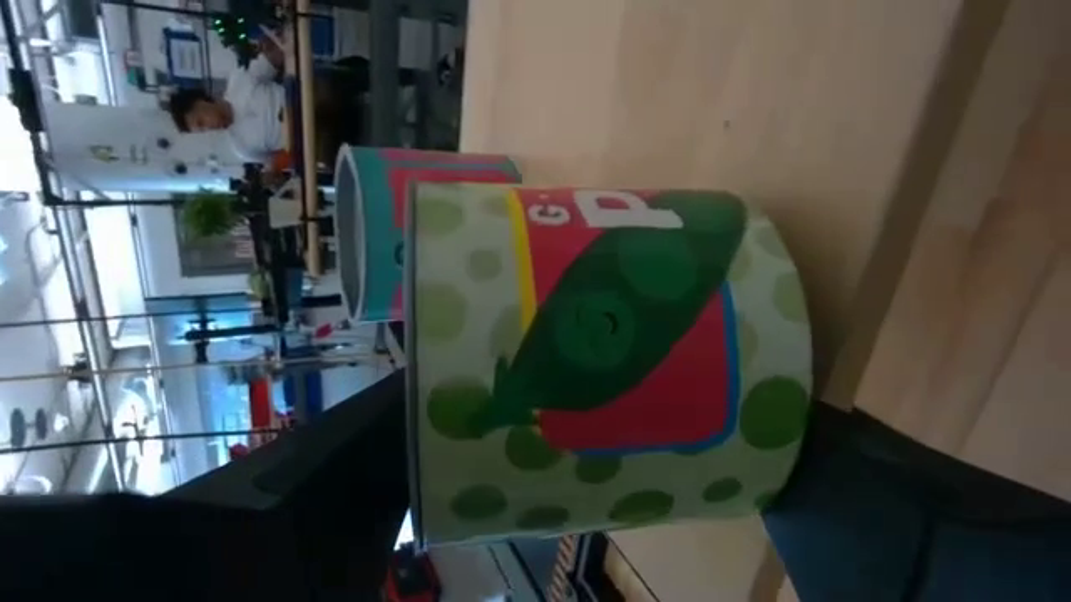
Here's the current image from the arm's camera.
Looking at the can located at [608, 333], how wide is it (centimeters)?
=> 5.9 centimeters
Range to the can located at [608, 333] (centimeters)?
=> 7.6 centimeters
